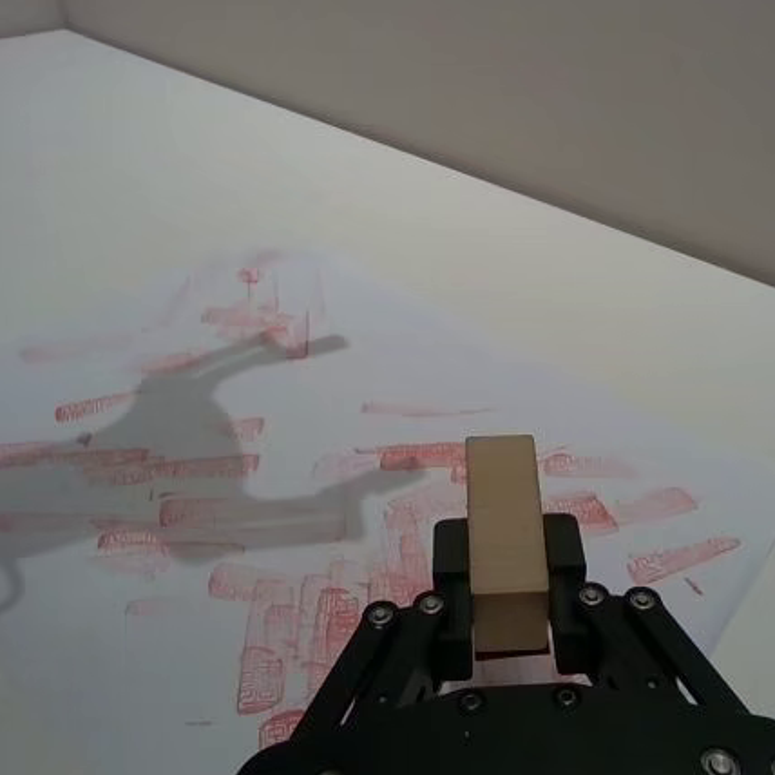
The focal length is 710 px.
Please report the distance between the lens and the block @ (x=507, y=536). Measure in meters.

Approximately 0.158 m

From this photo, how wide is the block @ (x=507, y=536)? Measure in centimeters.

Approximately 1.6 cm

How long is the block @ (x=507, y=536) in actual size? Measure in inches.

Approximately 1.9 in

